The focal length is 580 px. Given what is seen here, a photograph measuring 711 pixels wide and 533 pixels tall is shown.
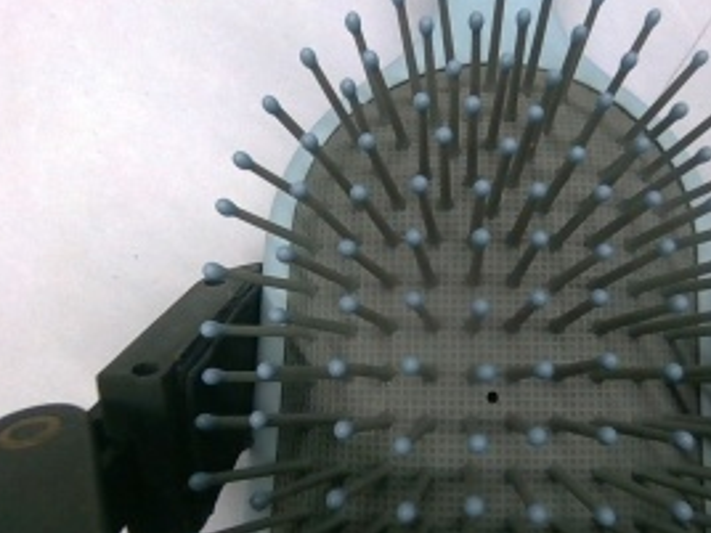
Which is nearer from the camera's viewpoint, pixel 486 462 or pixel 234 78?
pixel 486 462

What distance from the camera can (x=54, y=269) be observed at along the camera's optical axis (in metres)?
0.116

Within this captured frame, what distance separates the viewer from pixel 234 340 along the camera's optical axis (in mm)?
76

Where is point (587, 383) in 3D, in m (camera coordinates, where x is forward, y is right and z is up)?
(0.072, 0.030, -0.015)

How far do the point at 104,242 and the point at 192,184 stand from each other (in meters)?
0.020

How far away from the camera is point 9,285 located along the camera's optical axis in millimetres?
117

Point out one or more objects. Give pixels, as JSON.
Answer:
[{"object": "hairbrush", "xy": [489, 229]}]

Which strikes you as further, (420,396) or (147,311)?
(147,311)

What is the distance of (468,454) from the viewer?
71 mm

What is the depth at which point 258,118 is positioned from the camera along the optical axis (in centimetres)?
11.6

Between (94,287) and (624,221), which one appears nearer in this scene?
(624,221)

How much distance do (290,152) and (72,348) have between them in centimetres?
5.4

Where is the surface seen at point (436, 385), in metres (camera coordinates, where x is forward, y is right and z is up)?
(0.075, 0.011, -0.016)

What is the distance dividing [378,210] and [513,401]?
32mm

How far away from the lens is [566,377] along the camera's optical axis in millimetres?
72

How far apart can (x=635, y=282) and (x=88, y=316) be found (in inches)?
3.74

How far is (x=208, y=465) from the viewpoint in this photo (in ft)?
0.233

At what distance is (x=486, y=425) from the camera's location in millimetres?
72
